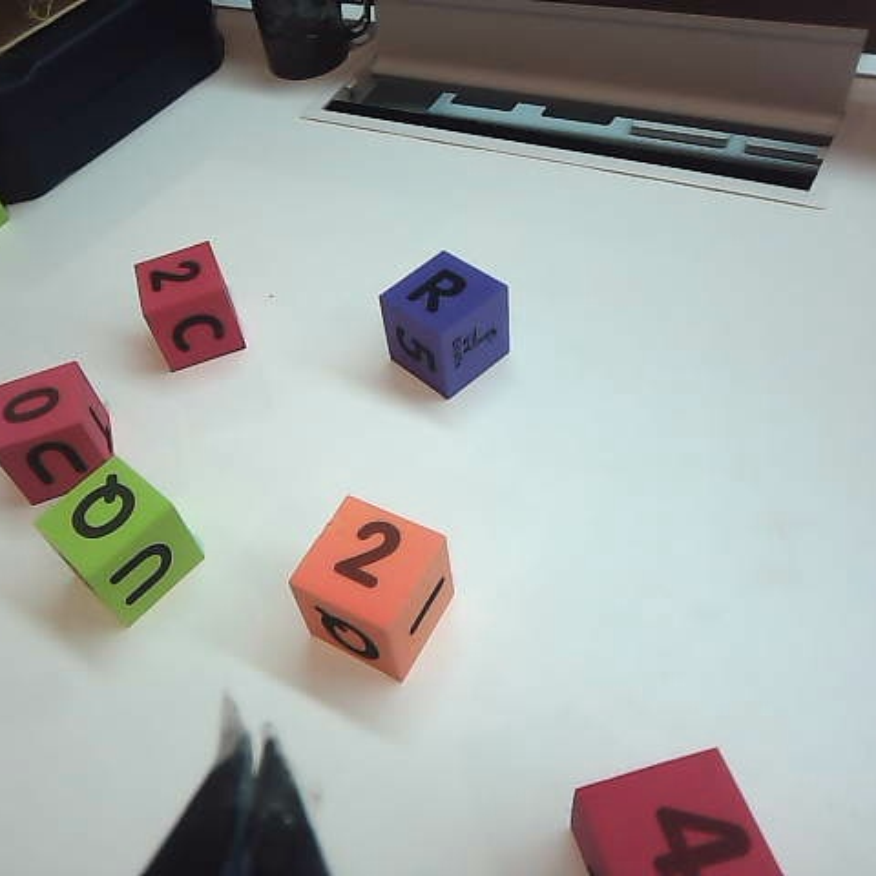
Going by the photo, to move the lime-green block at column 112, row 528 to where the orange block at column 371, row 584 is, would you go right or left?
right
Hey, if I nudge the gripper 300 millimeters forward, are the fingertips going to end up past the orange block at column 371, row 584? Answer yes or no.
Yes.
